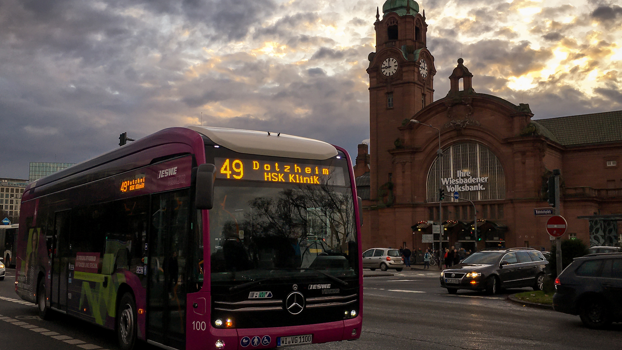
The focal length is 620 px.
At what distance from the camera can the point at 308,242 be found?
8.12 m

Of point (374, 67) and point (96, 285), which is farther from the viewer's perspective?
point (374, 67)

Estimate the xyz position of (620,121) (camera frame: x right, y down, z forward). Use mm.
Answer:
(31669, -5521, 63159)

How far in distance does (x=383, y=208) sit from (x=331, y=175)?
56.9 m

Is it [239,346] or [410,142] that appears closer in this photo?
[239,346]

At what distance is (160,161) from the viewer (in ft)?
29.4

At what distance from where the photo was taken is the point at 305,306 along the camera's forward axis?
311 inches

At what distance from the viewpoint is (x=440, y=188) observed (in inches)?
2397

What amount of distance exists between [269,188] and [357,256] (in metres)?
1.57

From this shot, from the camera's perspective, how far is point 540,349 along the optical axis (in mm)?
9900

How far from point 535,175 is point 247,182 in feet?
170

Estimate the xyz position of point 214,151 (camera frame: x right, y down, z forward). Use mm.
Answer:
(-1248, -305, 7974)

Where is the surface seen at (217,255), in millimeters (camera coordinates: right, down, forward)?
(-1134, 974, 7496)

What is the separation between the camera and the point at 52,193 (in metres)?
14.0

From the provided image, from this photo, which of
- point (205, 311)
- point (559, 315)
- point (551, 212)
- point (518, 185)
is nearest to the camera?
point (205, 311)

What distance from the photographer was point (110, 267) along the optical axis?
10.1 meters

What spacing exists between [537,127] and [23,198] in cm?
5040

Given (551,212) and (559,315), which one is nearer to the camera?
(559,315)

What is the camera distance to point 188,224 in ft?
25.6

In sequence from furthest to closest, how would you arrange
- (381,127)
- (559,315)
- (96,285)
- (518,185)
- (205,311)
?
(381,127) > (518,185) > (559,315) > (96,285) > (205,311)

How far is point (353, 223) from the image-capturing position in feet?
28.4

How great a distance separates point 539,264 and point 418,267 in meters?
28.5

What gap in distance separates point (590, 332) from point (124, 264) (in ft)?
28.8
